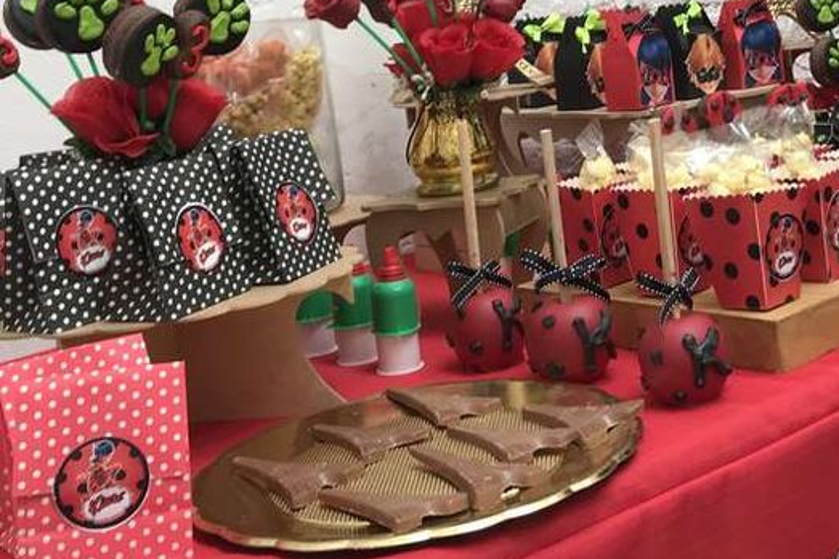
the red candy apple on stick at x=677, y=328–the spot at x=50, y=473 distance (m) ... 0.50
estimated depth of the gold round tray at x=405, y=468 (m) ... 1.52
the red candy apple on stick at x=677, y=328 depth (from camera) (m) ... 1.66
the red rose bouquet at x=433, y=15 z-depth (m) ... 2.07
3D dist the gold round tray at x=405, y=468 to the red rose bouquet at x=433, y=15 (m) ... 0.64
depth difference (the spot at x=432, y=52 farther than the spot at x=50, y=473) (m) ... 0.55
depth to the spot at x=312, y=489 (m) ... 1.49
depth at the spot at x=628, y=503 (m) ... 1.50
